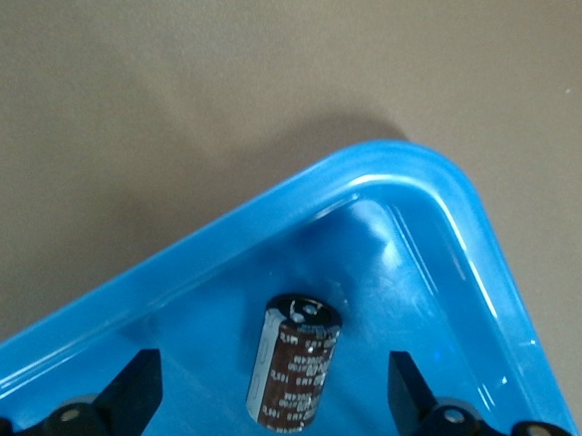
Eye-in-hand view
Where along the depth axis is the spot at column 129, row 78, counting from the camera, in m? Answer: Approximately 0.140 metres.
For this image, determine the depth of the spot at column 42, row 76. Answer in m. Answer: Its depth is about 0.139 metres.
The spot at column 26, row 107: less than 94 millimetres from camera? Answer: no
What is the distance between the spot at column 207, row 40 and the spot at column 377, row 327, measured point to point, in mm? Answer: Somewhere around 134 millimetres.
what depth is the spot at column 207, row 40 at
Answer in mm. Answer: Roughly 138 millimetres.
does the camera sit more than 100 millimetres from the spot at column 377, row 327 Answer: yes
